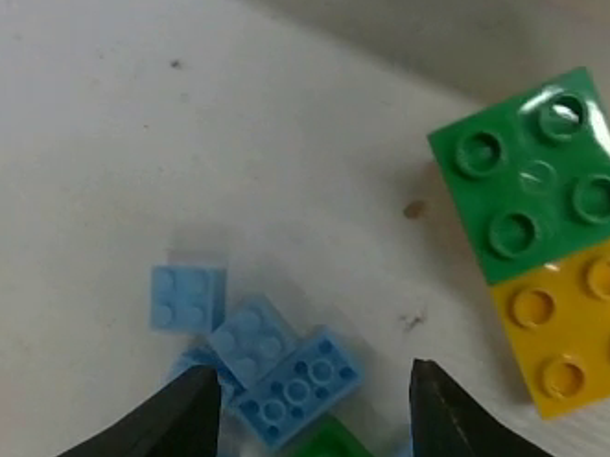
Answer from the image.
- the small blue brick at (321, 373) width, estimated: 15 millimetres.
- the small blue brick at (321, 373) measured length: 31 millimetres.
- the green brick at (533, 170) range from camera: 133 millimetres.
